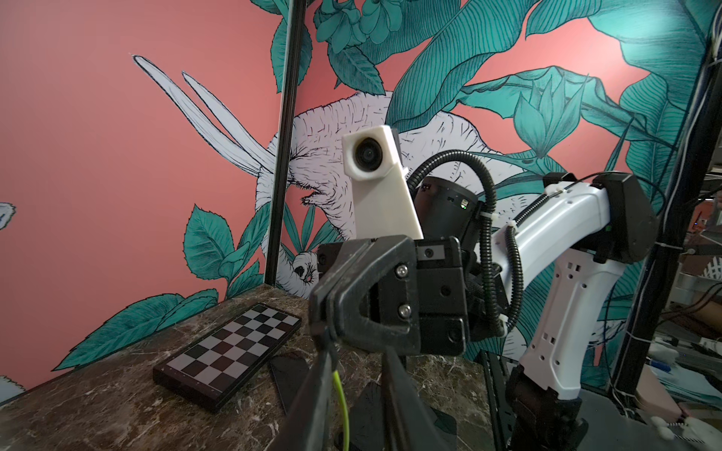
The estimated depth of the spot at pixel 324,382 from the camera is 7.8 cm.
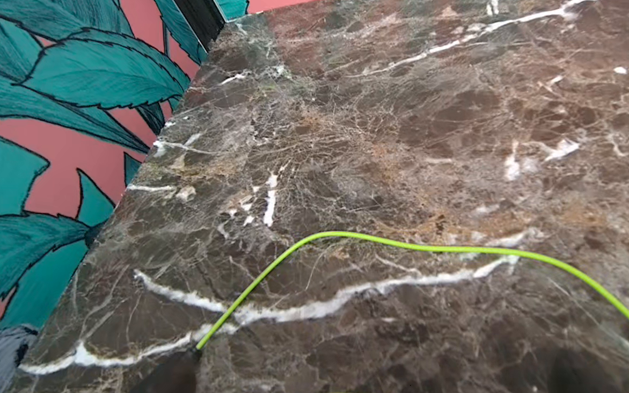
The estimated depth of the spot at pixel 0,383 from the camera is 28.9 cm.
